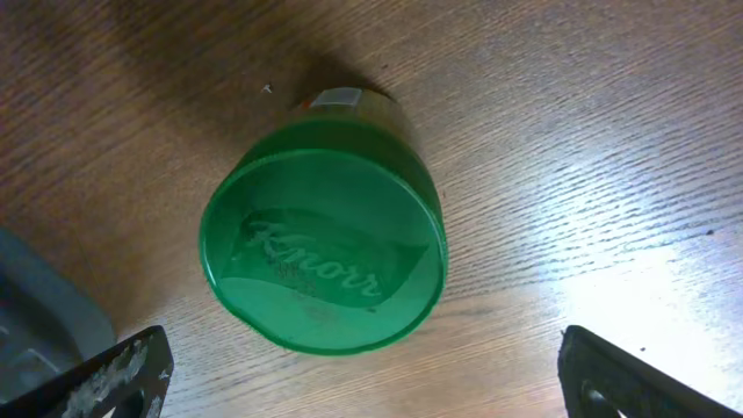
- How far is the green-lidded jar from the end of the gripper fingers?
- It's 2.9 centimeters.
